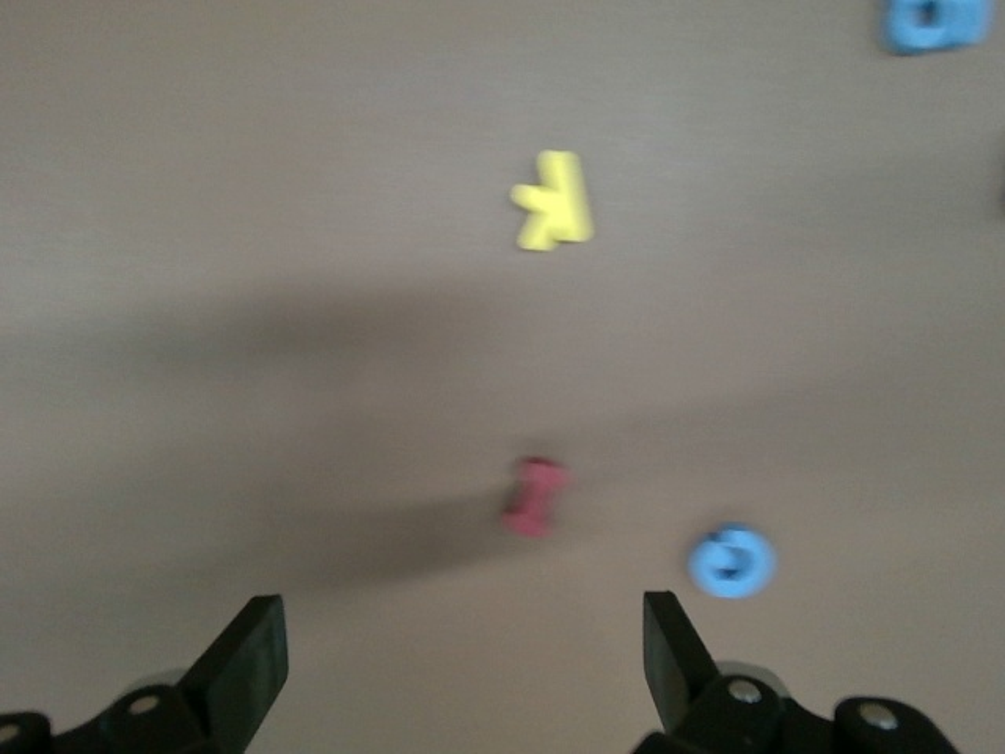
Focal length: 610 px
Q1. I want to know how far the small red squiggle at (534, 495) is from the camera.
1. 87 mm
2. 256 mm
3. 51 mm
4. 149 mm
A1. 2

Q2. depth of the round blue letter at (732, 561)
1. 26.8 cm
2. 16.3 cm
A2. 1

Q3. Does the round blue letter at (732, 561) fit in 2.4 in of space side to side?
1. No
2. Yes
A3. 2

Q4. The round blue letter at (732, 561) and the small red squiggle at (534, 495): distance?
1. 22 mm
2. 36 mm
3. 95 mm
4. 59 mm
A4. 3

